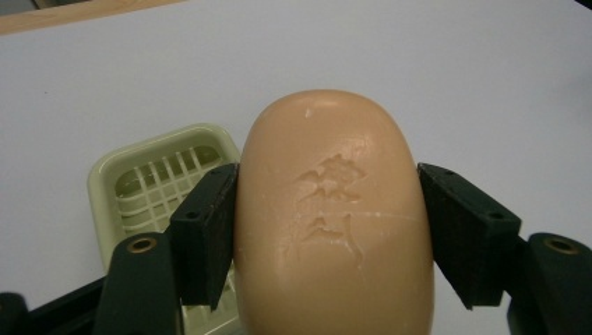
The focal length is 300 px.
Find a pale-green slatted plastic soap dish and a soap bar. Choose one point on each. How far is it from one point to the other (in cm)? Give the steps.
Pale-green slatted plastic soap dish: at (143, 177), depth: about 19.0 cm
Soap bar: at (334, 264), depth: about 7.1 cm
Gap in the image plane: about 10.6 cm
Depth gap = 19.0 - 7.1 = 11.9 cm
Straight-line distance = sqrt(gap in the image plane^2 + depth gap^2) = sqrt(10.6^2 + 11.9^2) = 15.9 cm
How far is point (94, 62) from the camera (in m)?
0.265
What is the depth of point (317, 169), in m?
0.081
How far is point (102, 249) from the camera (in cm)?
15.1
